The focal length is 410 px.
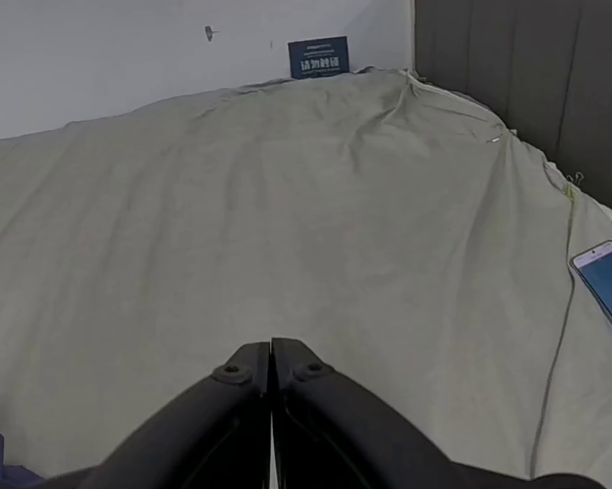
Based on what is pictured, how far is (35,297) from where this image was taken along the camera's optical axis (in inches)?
18.04

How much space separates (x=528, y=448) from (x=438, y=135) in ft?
1.80

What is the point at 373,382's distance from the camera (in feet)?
1.19

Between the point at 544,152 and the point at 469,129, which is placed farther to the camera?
the point at 469,129

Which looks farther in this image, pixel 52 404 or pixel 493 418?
pixel 52 404

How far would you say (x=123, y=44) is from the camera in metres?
0.98

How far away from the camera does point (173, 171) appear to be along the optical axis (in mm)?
699

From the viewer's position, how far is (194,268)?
0.50m

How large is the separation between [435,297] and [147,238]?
0.39 m

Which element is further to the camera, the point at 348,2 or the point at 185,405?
the point at 348,2

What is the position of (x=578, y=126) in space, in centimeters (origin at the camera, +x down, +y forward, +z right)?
(-15.4, 50.4, 40.7)

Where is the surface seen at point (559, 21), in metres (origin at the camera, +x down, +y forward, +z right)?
(-0.313, 0.478, 0.394)

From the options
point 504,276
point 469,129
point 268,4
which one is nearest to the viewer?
point 504,276

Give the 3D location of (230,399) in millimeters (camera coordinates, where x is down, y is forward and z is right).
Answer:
(32, 81, -15)

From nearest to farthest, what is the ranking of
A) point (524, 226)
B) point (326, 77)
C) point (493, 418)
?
point (493, 418)
point (524, 226)
point (326, 77)

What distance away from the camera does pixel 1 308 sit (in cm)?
43.8

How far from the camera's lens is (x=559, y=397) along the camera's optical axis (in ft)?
1.04

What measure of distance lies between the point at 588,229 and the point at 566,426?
0.27 meters

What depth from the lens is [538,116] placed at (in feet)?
1.93

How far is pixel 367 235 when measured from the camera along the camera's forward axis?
1.703 ft

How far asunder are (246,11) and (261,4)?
0.156ft

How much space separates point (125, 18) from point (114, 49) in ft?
0.32

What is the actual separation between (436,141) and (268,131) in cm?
33.3
